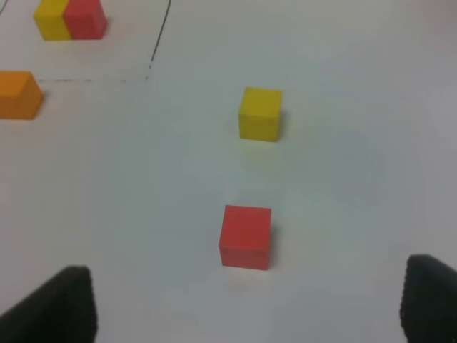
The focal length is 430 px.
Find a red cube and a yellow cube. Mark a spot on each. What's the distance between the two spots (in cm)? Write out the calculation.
Red cube: at (245, 236), depth: about 35.6 cm
Yellow cube: at (260, 113), depth: about 44.0 cm
Gap in the image plane: about 11.6 cm
Depth gap = 44.0 - 35.6 = 8.4 cm
Straight-line distance = sqrt(gap in the image plane^2 + depth gap^2) = sqrt(11.6^2 + 8.4^2) = 14.3 cm
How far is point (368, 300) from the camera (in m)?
0.353
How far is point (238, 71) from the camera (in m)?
0.543
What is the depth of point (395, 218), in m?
0.399
